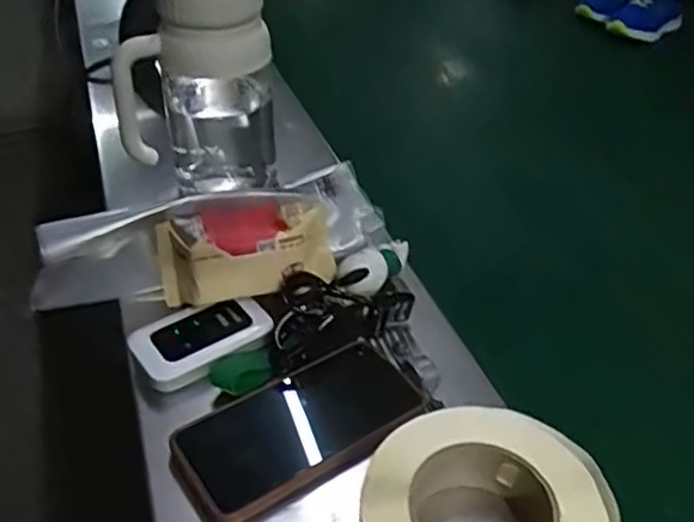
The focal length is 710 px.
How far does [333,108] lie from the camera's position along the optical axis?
4.243ft

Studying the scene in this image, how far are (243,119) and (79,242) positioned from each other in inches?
7.80

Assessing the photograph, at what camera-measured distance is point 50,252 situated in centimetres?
52.4

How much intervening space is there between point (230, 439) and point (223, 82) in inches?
12.85

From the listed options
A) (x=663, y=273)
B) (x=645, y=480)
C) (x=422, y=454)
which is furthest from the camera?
(x=663, y=273)

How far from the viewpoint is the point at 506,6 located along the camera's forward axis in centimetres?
138.1

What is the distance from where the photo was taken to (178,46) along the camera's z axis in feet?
2.01

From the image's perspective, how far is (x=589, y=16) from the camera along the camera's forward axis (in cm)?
114.4

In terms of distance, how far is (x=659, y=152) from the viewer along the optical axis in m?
1.19

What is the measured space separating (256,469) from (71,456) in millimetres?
1035

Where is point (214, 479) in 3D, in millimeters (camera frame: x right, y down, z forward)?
(-82, 135, 442)

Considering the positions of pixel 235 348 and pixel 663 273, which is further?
pixel 663 273

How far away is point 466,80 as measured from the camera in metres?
1.43

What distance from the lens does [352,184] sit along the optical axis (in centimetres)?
62.1

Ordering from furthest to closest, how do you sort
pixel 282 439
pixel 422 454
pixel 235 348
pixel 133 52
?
pixel 133 52 → pixel 235 348 → pixel 282 439 → pixel 422 454

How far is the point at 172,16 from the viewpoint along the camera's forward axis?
0.58m

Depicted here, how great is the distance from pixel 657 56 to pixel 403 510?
1.06m

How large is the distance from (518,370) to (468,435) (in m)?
0.84

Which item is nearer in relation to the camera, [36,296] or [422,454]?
[422,454]

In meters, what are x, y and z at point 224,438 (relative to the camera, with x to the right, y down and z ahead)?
(-0.078, 0.113, 0.455)

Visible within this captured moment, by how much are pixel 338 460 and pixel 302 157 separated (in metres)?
0.53

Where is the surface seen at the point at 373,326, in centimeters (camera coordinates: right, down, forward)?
(2.0, 4.9, 53.9)

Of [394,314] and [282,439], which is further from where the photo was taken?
[394,314]
